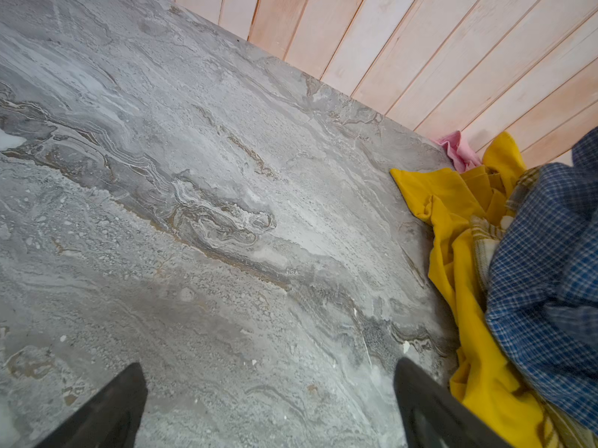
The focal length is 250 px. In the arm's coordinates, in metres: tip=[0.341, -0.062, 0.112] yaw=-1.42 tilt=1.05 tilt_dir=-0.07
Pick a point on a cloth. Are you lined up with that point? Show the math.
Cloth: pixel (561, 293)
Spot straight below the gripper: (215, 385)
Gap right in the picture: about 0.262 m
Gap up in the picture: about 0.059 m
Picture right, in the arm's axes = (cos(yaw), sin(yaw)) = (cos(-1.42), sin(-1.42)) = (0.150, -0.989)
Picture up, in the arm's axes = (-sin(yaw), cos(yaw)) = (0.989, 0.150)
Move = gap right * picture right + gap up * picture up = 0.262 * (0.150, -0.989) + 0.059 * (0.989, 0.150) = (0.098, -0.250) m
Target = tip + move = (0.341, -0.062) + (0.098, -0.250) = (0.439, -0.312) m
Distance to move = sqrt(0.098^2 + (-0.250)^2) = 0.269 m
Lined up (within 0.02 m)? 0.269 >= 0.02, so no
